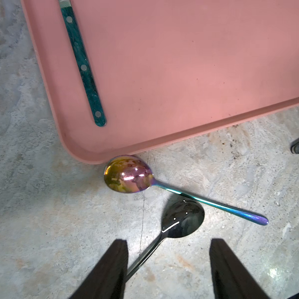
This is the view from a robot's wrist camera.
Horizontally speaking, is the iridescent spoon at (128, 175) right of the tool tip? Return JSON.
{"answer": false}

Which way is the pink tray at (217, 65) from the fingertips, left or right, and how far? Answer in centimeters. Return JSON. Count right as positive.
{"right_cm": 6.0}

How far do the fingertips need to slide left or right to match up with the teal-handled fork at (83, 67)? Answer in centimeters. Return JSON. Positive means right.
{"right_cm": -9.0}

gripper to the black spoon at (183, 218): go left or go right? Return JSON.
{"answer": "right"}

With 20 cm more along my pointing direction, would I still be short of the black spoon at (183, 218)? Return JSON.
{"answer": false}

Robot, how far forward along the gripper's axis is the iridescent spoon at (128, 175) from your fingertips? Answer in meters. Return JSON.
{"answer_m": 0.079}

